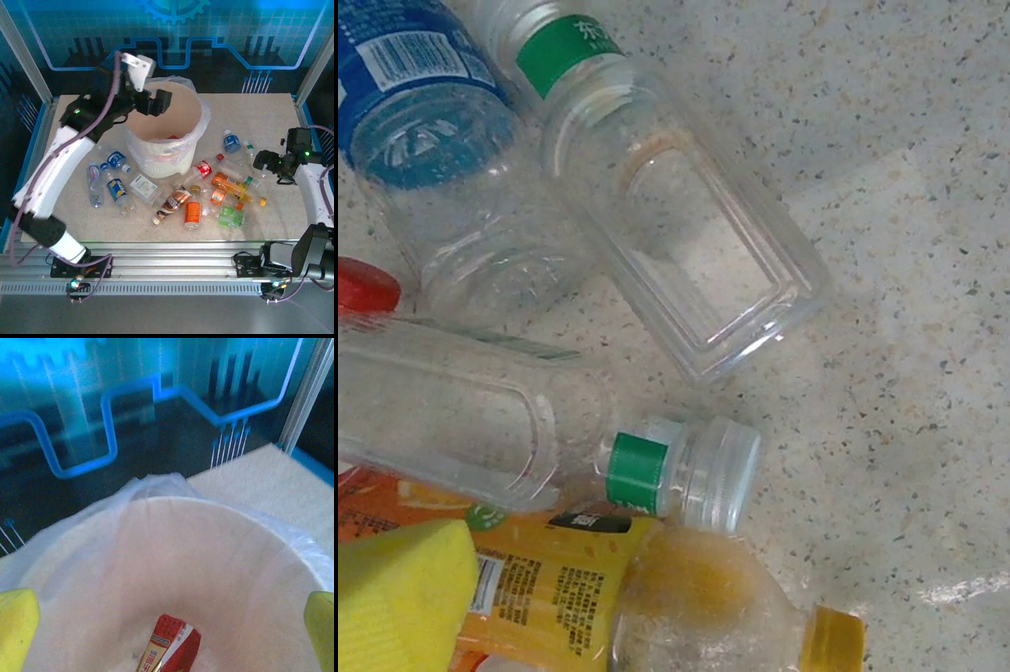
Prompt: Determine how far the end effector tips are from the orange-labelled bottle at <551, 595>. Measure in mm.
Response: 118 millimetres.

